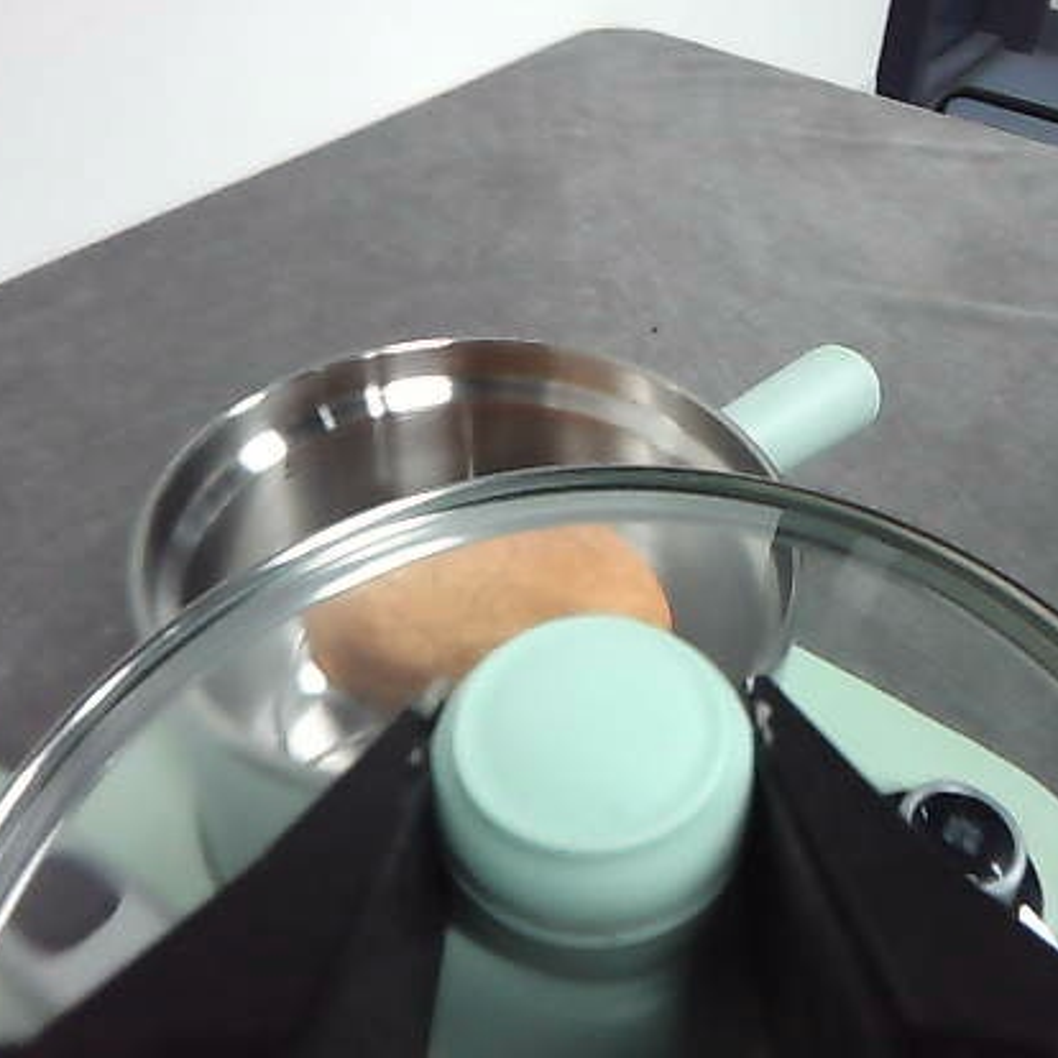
How far should the jaws open to grab the mint-green knob seen at (594,739)? Use a full sentence. The width of the mint-green knob seen at (594,739) is 0.029 m.
Tell me: the lid seen at (969,701) or the mint-green knob seen at (594,739), which is nearer the camera? Use a full sentence. Between the lid seen at (969,701) and the mint-green knob seen at (594,739), the one closer to the camera is the mint-green knob.
What's the straight distance from the mint-green knob seen at (594,739) over to the lid seen at (969,701)? Use a full sentence. The straight-line distance between the mint-green knob seen at (594,739) and the lid seen at (969,701) is 0.090 m.
